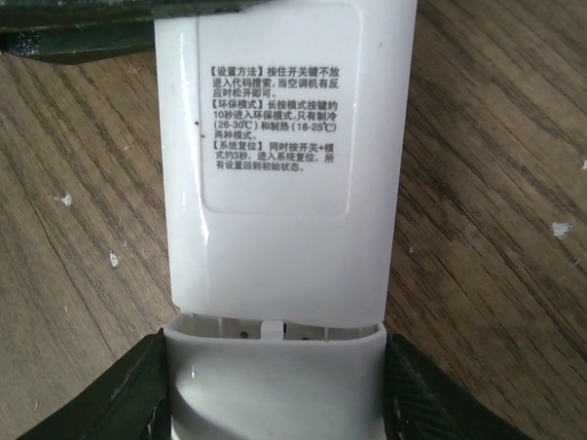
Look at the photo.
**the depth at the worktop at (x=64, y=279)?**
146mm.

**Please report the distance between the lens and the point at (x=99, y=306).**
141mm.

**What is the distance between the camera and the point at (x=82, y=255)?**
144mm.

